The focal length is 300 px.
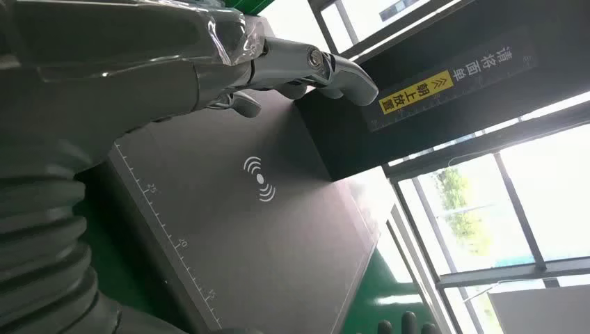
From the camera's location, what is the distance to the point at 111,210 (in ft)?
0.59

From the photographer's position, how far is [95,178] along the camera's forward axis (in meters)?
0.17
